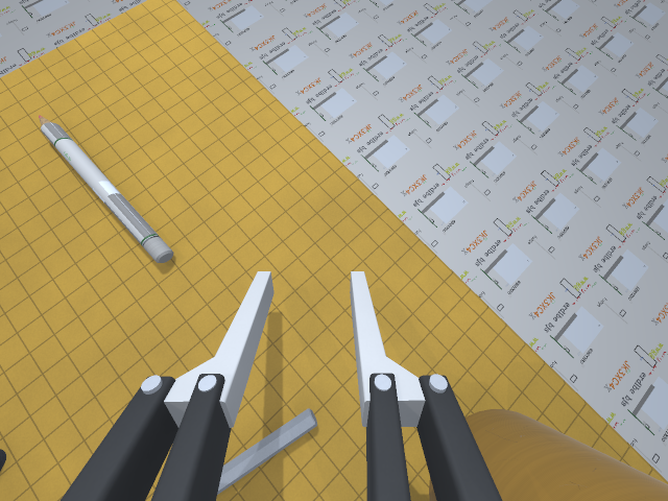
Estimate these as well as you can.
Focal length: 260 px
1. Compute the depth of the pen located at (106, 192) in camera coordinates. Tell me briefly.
Roughly 14 cm from the viewpoint.
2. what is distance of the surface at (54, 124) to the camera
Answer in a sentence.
The camera is 15 cm from the surface at (54, 124).
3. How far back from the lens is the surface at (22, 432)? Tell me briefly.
Estimated at 12 cm.
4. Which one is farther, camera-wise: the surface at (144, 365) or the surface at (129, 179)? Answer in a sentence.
The surface at (129, 179) is more distant.
